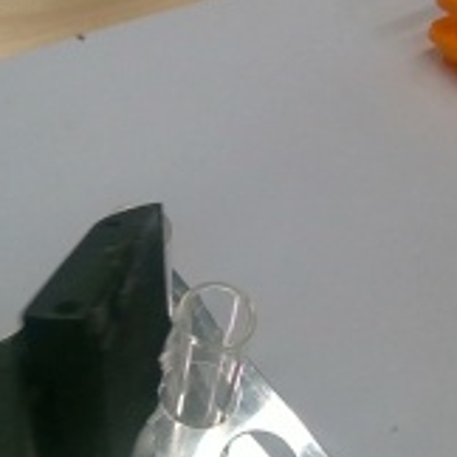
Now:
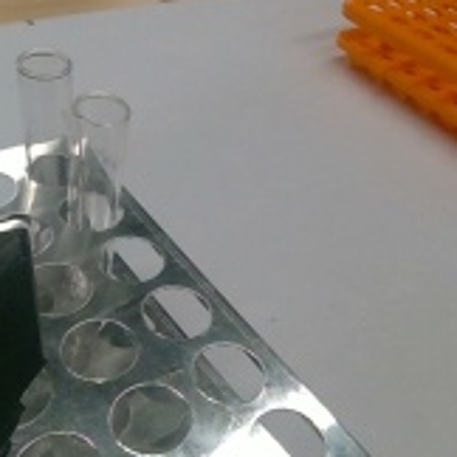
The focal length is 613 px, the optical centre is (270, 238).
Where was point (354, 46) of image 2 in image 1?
[450, 41]
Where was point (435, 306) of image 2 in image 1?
out of view
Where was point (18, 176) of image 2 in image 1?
hidden
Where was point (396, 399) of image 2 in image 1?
out of view
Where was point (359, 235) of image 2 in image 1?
out of view
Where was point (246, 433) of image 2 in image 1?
out of view
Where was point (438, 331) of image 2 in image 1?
out of view
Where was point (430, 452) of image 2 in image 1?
out of view
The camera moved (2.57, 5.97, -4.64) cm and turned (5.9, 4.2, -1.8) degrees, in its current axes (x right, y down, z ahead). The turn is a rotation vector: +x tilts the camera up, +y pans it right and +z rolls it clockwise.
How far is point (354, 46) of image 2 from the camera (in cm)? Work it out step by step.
Same point in image 1: (450, 41)
Lens distortion: small
Corrected for the turn = (450, 41) rotated by (-5.9, -4.2, 1.8) degrees = (403, 116)
Shift in y = 116 - 46 = 70 px
Pixels from centre = 116 - 238 = -122 px
Depth = (focal length × move down - pixels from centre × move ahead) / shift = (613 × 5.97 - (-122) × (-4.64)) / 70 = (3659.61 - 566.08) / 70 = 3093.53 / 70 = 44.2 cm
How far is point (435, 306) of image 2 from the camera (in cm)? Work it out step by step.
Same point in image 1: out of view, so can't triangulate
Depth by eye ≈ 29.4 cm
